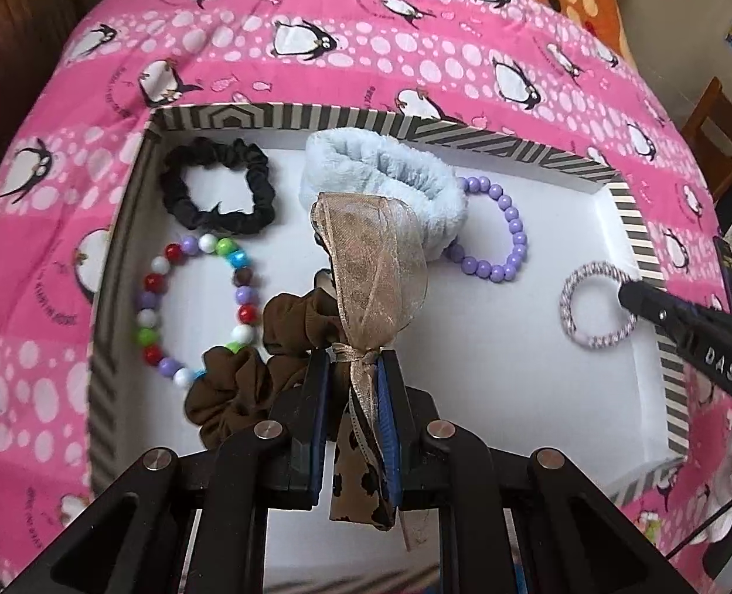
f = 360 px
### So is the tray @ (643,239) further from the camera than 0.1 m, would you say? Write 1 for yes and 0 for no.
1

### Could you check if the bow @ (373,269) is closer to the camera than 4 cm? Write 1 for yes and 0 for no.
0

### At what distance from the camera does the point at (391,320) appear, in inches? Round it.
about 4 in

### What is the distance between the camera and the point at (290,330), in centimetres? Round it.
about 12 cm

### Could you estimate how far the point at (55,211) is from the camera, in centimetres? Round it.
about 14 cm

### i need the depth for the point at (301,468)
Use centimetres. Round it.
about 7 cm

